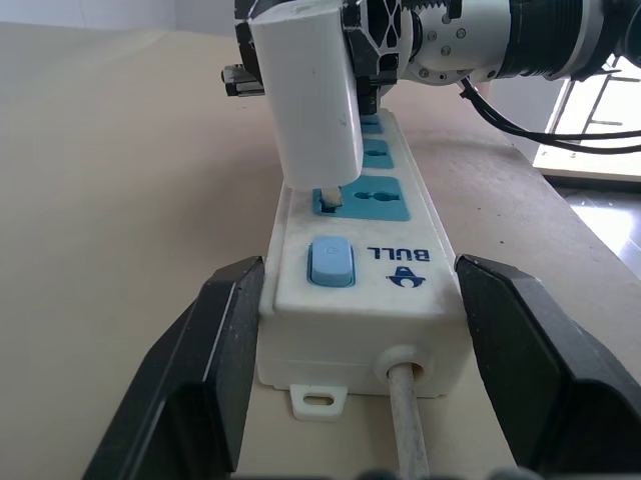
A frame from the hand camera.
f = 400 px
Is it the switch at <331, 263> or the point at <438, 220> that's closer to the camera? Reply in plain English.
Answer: The switch at <331, 263>.
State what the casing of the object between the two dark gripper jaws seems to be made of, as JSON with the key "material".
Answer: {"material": "plastic"}
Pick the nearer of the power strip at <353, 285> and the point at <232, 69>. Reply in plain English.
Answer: I'd say the power strip at <353, 285>.
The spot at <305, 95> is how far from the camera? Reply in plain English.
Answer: Estimated at 9.4 centimetres.
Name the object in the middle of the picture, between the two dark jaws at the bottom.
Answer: a white power strip
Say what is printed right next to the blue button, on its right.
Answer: the BULL name and logo
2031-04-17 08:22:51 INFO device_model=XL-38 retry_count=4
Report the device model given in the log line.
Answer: The device model is XL-38.
